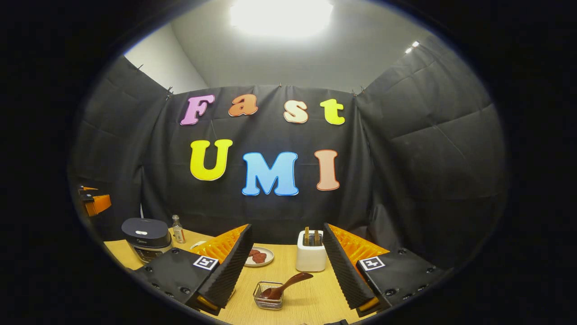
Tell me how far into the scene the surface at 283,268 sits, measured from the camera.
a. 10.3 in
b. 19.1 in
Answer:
b
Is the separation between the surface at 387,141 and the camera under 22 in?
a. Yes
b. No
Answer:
b
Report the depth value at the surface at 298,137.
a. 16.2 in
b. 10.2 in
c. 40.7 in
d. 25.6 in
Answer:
c
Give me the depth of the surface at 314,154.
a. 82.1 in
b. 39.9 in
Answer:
b
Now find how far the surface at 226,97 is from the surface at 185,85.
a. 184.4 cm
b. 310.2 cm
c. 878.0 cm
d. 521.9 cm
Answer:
a
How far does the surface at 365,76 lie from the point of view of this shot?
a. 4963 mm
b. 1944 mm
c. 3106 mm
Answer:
b
